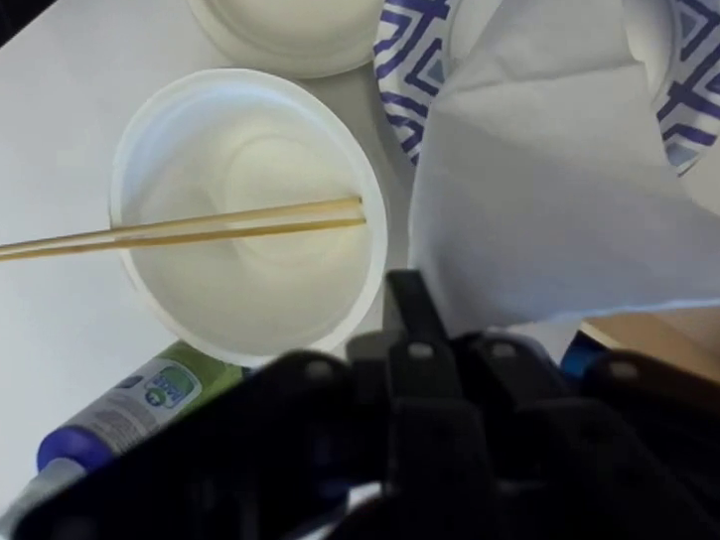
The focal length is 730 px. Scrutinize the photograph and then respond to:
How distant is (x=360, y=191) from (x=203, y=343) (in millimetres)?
130

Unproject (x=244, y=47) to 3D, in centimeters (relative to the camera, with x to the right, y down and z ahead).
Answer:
(-6.1, -11.9, 37.9)

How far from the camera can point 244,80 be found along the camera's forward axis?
34.3 cm

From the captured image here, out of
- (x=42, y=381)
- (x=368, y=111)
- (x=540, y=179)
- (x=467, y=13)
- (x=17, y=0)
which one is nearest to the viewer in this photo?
(x=540, y=179)

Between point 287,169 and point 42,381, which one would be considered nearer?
point 287,169

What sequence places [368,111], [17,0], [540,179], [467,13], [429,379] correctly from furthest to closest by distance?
[17,0], [368,111], [467,13], [540,179], [429,379]

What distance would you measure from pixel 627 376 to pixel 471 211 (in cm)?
5.5

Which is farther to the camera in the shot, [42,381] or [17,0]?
[17,0]

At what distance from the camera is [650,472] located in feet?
0.312

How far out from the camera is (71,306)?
496 mm

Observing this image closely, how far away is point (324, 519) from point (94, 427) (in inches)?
10.27

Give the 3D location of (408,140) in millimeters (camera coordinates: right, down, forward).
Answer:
(22, -61, 341)

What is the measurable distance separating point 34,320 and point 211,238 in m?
0.203

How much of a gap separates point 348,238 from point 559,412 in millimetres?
295

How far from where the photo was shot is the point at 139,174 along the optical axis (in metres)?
0.386

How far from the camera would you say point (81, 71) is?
17.17 inches

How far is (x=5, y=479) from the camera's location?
566mm

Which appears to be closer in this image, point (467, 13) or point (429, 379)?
point (429, 379)

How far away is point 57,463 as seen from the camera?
13.19 inches

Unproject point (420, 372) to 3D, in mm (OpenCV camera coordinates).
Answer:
(10, 17, 123)

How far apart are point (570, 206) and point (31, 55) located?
0.398 metres

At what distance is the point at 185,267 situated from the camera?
41.5 centimetres

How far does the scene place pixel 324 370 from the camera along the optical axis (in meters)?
0.120
